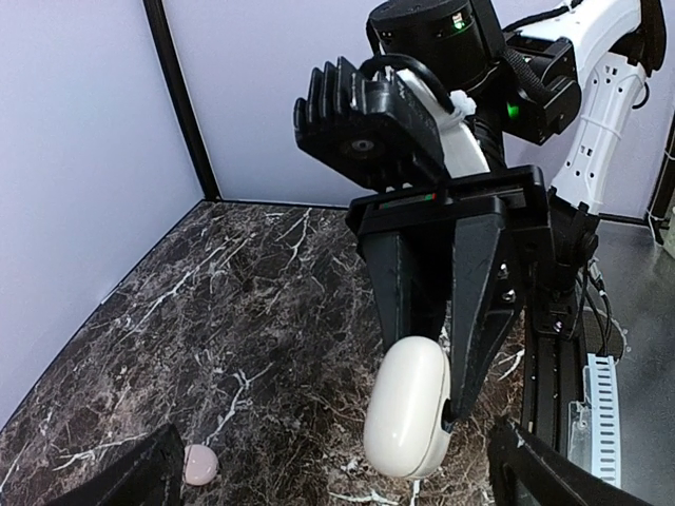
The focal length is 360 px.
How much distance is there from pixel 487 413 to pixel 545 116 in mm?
309

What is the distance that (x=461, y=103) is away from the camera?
123mm

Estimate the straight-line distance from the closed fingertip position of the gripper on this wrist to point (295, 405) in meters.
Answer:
0.333

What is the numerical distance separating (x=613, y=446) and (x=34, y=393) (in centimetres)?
82.9

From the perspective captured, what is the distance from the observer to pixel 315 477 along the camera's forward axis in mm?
328

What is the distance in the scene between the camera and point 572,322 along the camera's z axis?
0.398 m

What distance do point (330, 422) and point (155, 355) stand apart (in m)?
0.285

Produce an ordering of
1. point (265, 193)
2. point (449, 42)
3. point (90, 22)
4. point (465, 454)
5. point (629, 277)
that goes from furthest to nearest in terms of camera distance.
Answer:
point (265, 193) → point (90, 22) → point (629, 277) → point (465, 454) → point (449, 42)

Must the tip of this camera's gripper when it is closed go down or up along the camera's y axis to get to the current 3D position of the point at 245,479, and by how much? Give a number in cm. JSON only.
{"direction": "down", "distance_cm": 18.9}

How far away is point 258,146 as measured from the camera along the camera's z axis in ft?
2.567

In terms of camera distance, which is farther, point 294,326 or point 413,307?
point 294,326

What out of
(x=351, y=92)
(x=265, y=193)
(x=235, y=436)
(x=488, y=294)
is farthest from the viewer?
(x=265, y=193)

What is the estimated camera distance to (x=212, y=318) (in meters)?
0.530

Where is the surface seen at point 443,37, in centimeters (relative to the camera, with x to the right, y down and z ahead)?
(5.8, -10.9, 15.3)

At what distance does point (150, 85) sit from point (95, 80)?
14.7 centimetres

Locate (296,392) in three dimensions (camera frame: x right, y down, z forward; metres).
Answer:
(-0.038, 0.166, 0.413)

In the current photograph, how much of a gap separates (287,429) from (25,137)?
0.612 metres

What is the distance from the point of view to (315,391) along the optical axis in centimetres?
41.0

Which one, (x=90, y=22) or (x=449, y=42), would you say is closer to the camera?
(x=449, y=42)

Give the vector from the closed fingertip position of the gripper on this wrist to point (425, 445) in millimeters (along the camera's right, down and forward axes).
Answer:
(30, 10, 14)

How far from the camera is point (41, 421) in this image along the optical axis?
1.308 feet

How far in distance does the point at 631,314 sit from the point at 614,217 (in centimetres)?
26.0

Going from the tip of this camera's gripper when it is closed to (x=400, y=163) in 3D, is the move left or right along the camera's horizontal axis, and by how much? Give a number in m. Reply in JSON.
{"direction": "right", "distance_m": 0.022}

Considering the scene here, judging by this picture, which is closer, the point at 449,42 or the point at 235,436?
the point at 449,42

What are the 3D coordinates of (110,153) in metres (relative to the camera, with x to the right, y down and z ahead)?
(-0.436, -0.201, 0.613)

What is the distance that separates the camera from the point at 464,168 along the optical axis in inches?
5.94

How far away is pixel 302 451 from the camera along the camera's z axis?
352 millimetres
